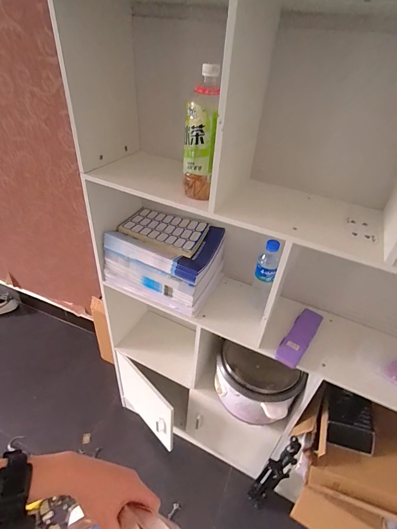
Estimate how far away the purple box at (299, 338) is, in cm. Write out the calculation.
Edge pixels: (314, 311), (283, 364)
True span ~ 15.9 cm
Span in pixels = sqrt((314 - 283)**2 + (364 - 311)**2) = 61 px
Focal length ~ 290 px
Depth = focal length * true span / span in pixels = 290 * 15.9 / 61 = 75.6 cm
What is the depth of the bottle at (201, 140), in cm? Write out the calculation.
Edge pixels: (206, 63), (194, 199)
True span ~ 25.5 cm
Span in pixels = sqrt((206 - 194)**2 + (199 - 63)**2) = 137 px
Depth = focal length * true span / span in pixels = 290 * 25.5 / 137 = 54.0 cm
